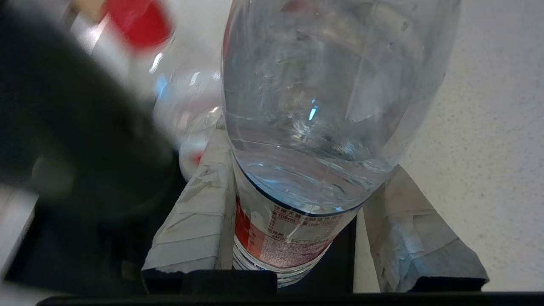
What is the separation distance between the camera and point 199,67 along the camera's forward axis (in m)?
0.39

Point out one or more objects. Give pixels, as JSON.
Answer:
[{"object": "held bottle", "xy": [306, 128]}]
